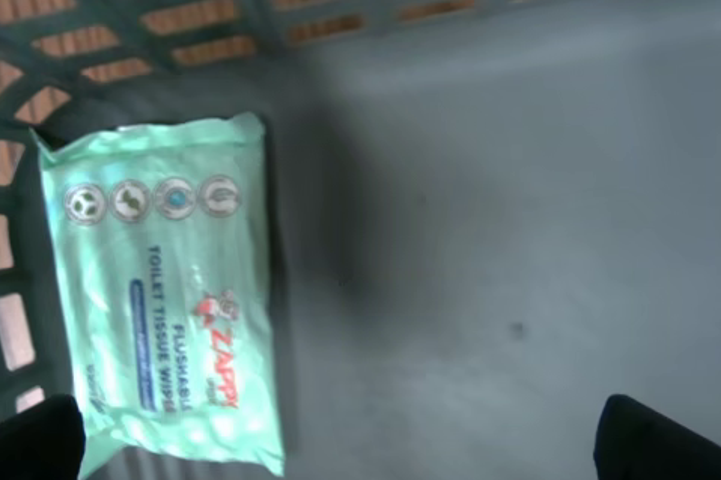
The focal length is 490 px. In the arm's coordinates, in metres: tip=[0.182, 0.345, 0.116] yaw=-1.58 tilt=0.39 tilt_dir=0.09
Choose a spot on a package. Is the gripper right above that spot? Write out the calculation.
Package: pixel (154, 188)
Where the gripper would land: (338, 321)
Error right in the picture ≈ -0.063 m
Error up in the picture ≈ 0.049 m
Picture right, in the arm's axes = (cos(yaw), sin(yaw)) = (cos(-1.58), sin(-1.58)) = (-0.009, -1.000)
Picture up, in the arm's axes = (-sin(yaw), cos(yaw)) = (1.000, -0.009)
Move = error right × picture right + error up × picture up = -0.063 × (-0.009, -1.000) + 0.049 × (1.000, -0.009) = (0.050, 0.063) m
Goal = tip + move = (0.182, 0.345) + (0.050, 0.063) = (0.232, 0.408) m
Length of the move = √(0.050² + 0.063²) = 0.080 m
Lined up (within 0.02 m)? 0.080 ≥ 0.02, so no
